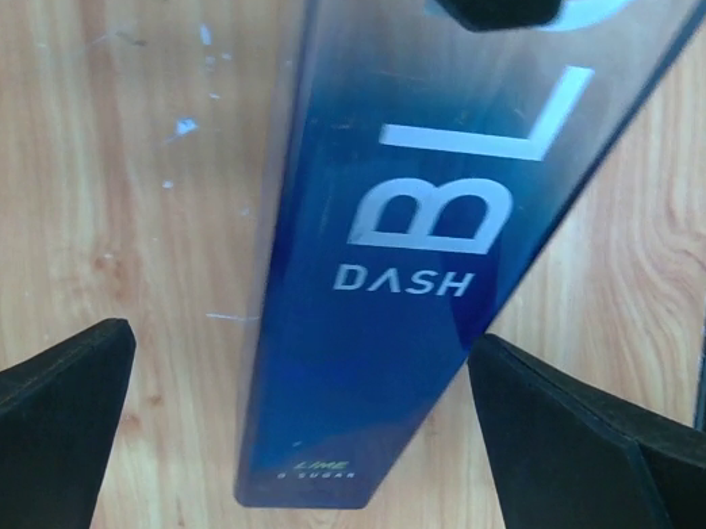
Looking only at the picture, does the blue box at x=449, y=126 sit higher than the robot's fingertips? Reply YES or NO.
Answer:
YES.
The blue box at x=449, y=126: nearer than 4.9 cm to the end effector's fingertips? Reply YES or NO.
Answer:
NO.
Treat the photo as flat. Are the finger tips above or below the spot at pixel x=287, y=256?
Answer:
Below.
